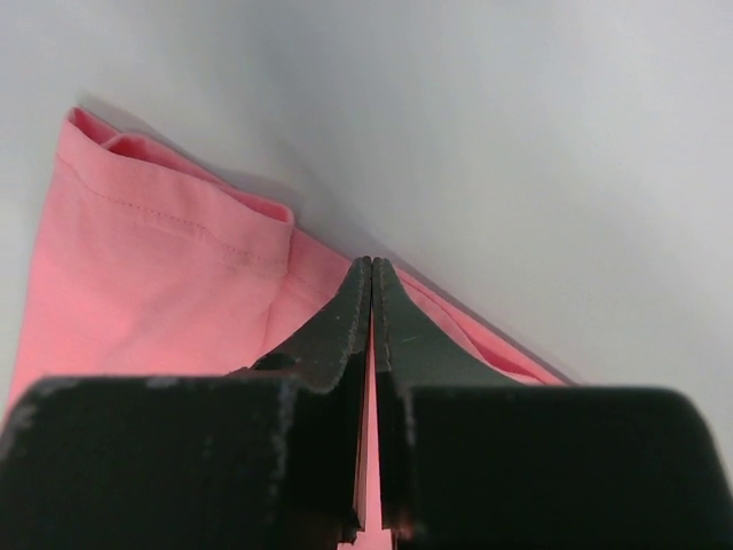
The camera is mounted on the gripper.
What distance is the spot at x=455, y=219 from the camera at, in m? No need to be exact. Roughly 0.15 m from the viewpoint.
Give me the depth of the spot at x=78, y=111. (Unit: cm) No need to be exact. Roughly 15 cm.
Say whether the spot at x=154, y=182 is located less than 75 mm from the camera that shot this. no
